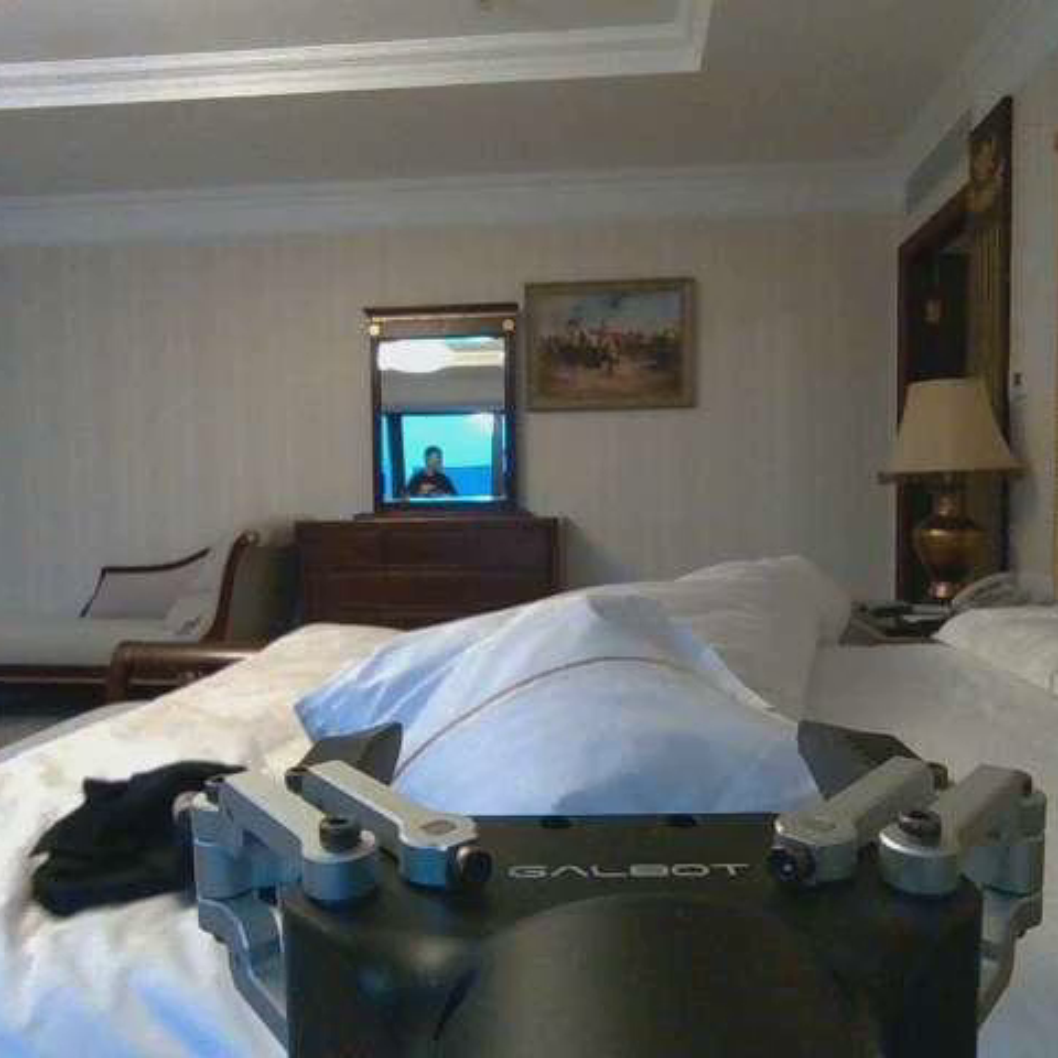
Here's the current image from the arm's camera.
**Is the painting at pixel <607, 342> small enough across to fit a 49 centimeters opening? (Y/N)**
N

